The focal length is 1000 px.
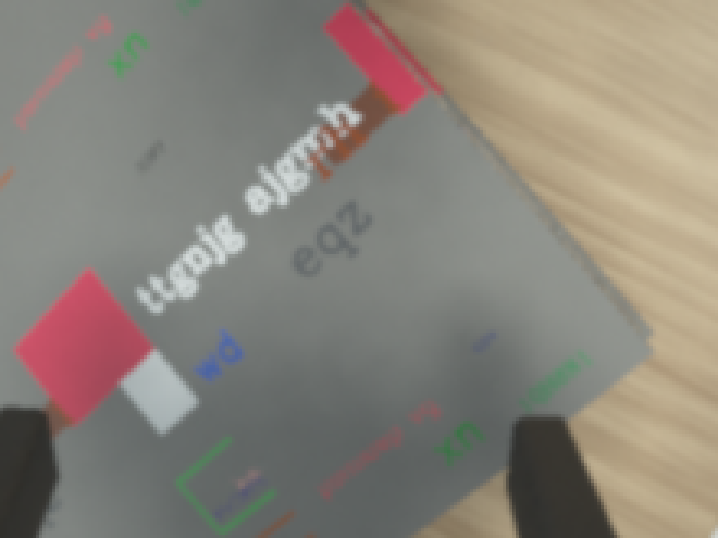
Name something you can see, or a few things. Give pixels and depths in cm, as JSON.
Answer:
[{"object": "book", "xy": [138, 184], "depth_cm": 21.6}]

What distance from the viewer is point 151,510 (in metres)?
0.231

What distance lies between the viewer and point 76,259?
224mm

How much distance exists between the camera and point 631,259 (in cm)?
20.5

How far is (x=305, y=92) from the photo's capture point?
20.1 centimetres

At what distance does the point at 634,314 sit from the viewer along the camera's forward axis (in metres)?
0.206

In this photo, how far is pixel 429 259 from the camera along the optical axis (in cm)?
20.0
